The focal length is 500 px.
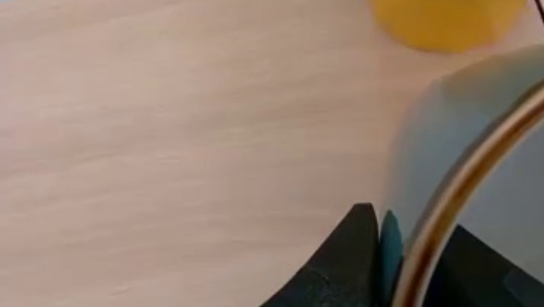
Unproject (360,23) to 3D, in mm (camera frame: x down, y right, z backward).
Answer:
(-64, 44, -239)

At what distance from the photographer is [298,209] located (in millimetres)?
218

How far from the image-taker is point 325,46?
238 mm

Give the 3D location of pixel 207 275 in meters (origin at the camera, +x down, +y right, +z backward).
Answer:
(0.051, -0.026, -0.216)

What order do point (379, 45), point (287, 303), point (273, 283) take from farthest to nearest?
point (379, 45) > point (273, 283) > point (287, 303)

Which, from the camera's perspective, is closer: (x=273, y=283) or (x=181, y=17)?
(x=273, y=283)

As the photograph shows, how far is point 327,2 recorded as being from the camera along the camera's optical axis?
9.62 inches

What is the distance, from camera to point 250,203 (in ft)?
0.728

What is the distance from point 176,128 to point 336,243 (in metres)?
0.163

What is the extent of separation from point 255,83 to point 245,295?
3.73 inches

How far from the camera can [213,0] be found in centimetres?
25.3

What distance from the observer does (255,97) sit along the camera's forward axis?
235mm

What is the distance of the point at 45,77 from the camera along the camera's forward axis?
0.828 feet

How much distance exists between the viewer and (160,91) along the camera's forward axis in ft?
0.795

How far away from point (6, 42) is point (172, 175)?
0.110m

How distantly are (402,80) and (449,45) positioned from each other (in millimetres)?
27

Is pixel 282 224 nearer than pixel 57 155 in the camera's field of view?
Yes

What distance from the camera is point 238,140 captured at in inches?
9.07

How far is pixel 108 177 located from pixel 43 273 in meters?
0.046

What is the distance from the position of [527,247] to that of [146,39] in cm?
19.8

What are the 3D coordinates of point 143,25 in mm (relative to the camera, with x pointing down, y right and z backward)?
(-63, -62, -254)

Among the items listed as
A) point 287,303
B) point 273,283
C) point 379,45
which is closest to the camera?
point 287,303
